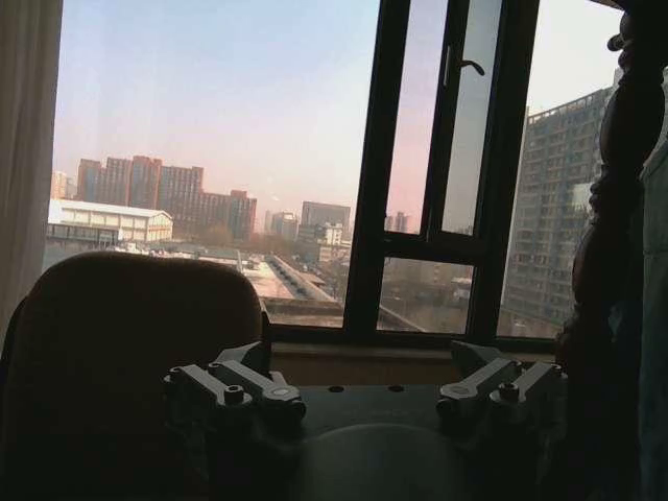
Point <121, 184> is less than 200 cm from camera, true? yes
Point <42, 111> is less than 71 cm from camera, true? no
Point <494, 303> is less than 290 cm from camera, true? yes
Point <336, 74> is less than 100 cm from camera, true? no
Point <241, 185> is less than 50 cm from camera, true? no
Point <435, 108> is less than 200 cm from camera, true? yes
